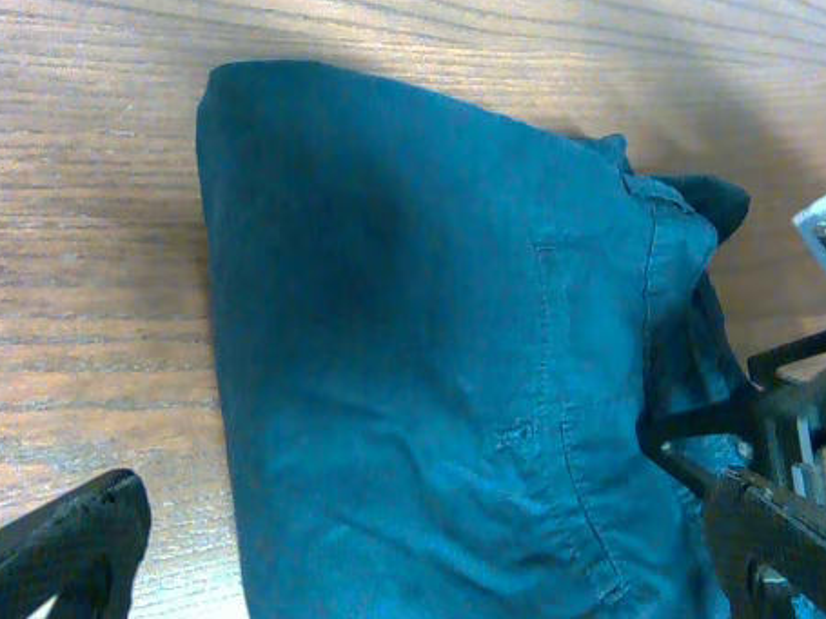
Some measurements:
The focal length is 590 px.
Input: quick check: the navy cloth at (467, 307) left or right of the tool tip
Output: To grasp the navy cloth at (467, 307), the jaws have to slide right.
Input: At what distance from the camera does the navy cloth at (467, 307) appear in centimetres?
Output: From the lens, the navy cloth at (467, 307) is about 27.6 centimeters away.
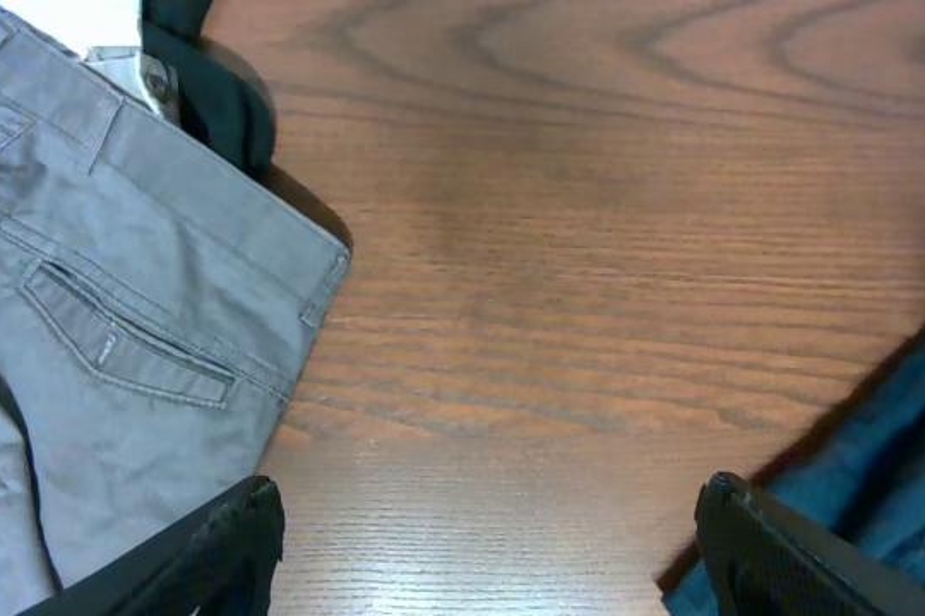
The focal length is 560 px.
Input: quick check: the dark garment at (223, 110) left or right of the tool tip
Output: To grasp the dark garment at (223, 110), the jaws have to slide left.
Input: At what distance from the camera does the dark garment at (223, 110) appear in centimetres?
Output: From the lens, the dark garment at (223, 110) is about 31.3 centimeters away.
